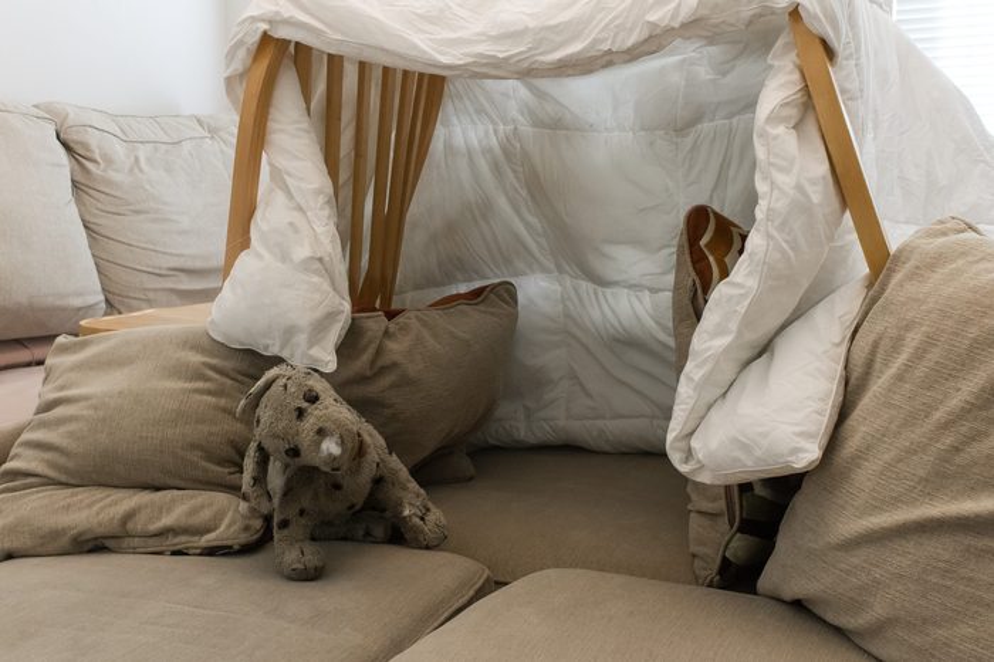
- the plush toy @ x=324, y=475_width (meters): 0.17
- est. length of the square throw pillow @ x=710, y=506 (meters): 0.48
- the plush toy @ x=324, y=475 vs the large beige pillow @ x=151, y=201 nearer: plush toy
